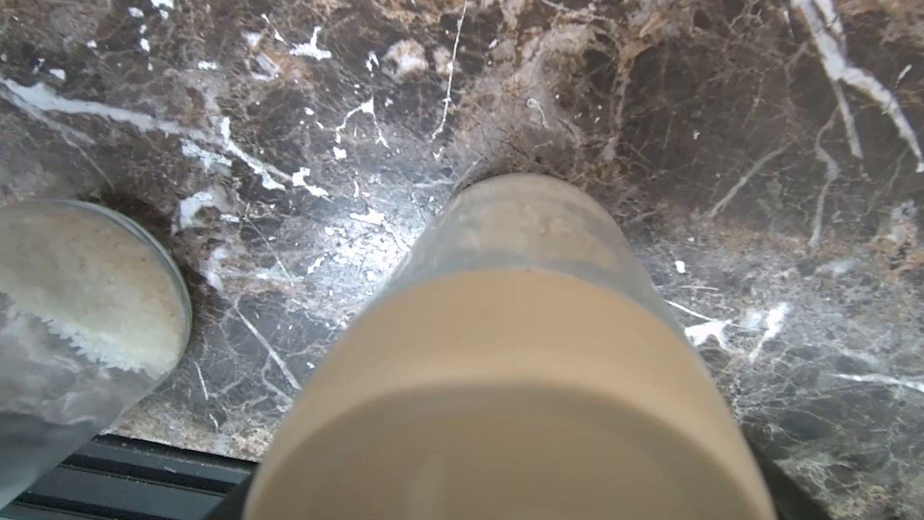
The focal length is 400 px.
For the marble, what's the left/right correction for the gripper? No need to be exact.
Answer:
I'd say 0.10m to the left.
The marble: how far above or below the gripper axis, as the wrist camera sees it? No need to be exact.
Answer:
Move 0.07m up.
How far past the fingertips, in the pointing direction, is the marble? No need to be exact.
Answer:
About 0.09m.
